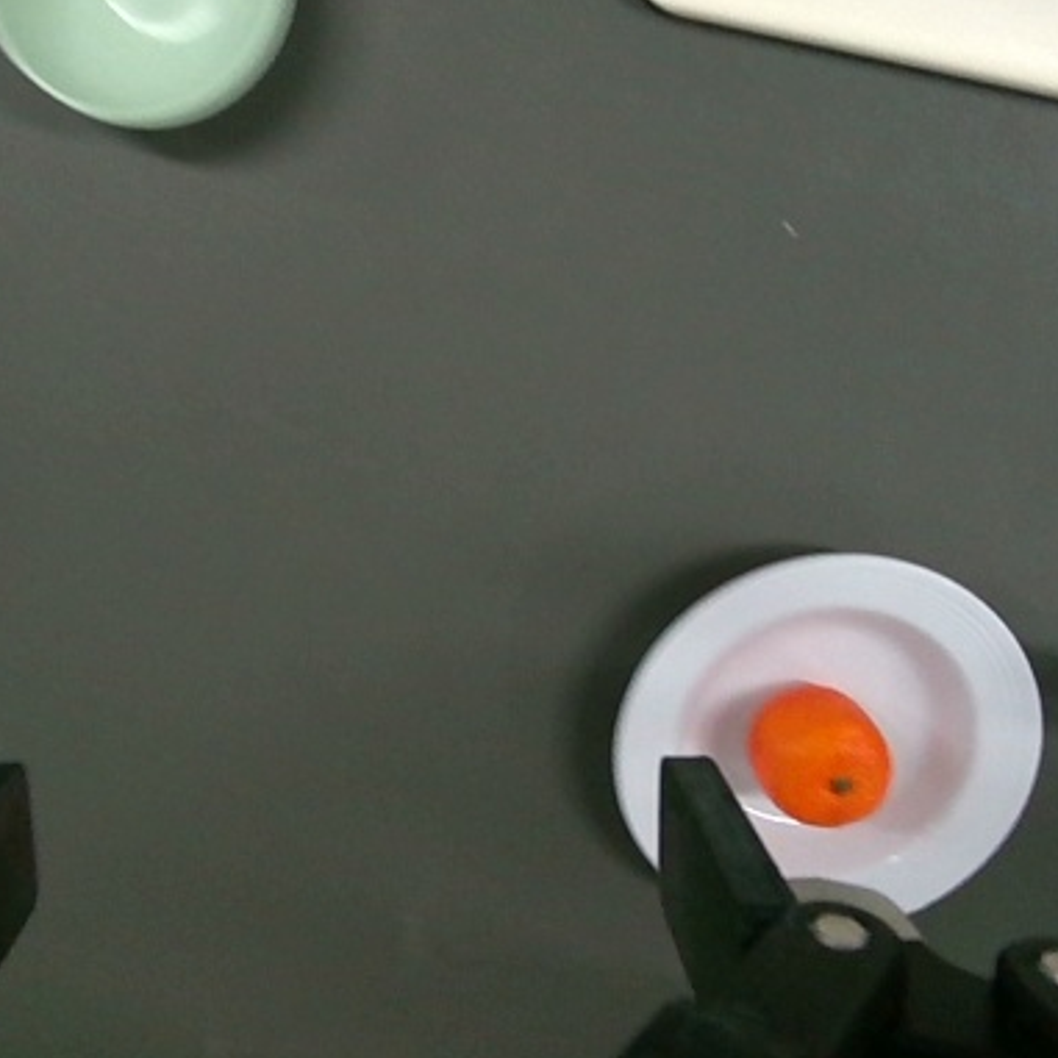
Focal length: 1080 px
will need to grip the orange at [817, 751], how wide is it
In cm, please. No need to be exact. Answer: Approx. 6 centimeters
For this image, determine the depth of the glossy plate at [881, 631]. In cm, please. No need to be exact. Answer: Approx. 56 centimeters
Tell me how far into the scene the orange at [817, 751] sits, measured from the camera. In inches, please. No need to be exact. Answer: Approx. 21 inches
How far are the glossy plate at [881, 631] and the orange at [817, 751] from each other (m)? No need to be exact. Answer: Approx. 0.07 meters
